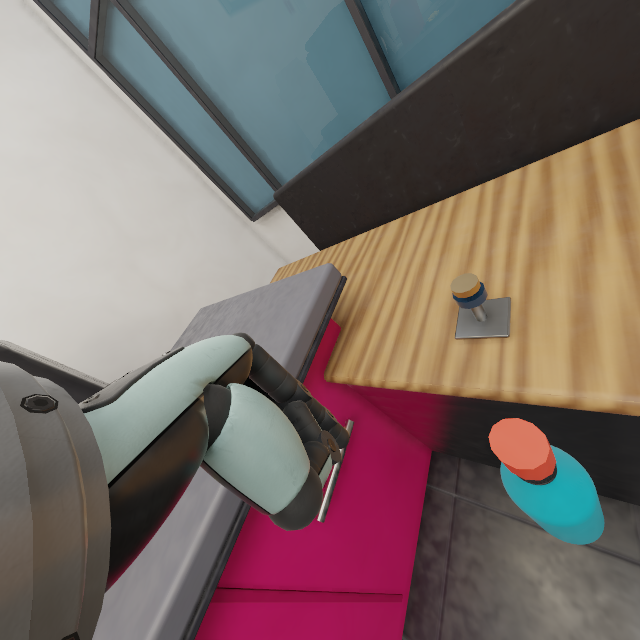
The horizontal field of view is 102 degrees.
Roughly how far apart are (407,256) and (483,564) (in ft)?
3.27

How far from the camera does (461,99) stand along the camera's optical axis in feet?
2.13

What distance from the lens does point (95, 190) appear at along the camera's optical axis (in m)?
1.31

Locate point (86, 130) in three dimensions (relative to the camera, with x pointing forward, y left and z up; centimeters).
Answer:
(130.8, 118.0, 95.7)

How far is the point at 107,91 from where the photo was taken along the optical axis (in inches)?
54.52

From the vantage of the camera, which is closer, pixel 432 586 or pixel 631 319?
pixel 631 319

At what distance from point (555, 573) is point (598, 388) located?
0.78 m

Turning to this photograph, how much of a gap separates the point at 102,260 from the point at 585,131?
1863mm

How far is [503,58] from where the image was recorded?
0.57 m

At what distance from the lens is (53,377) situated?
0.58 m

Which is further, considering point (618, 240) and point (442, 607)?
point (442, 607)

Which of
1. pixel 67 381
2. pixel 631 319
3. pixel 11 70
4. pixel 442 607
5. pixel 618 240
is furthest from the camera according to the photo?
pixel 11 70

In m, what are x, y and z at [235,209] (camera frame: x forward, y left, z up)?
(1.816, 0.592, 0.775)

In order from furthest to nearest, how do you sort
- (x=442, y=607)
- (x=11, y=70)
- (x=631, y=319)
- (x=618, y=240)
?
1. (x=11, y=70)
2. (x=442, y=607)
3. (x=618, y=240)
4. (x=631, y=319)

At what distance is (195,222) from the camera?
64.55 inches

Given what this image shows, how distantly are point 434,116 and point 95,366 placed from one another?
1681 mm

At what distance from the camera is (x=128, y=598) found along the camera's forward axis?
412mm

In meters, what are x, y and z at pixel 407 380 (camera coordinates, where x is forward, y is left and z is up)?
(0.529, -0.179, -0.124)

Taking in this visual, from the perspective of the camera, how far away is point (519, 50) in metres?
0.55

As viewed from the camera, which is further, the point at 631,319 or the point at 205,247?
the point at 205,247

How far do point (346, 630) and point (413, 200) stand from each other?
1274mm

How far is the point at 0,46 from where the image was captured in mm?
1132

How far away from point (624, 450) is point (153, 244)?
191.5 cm
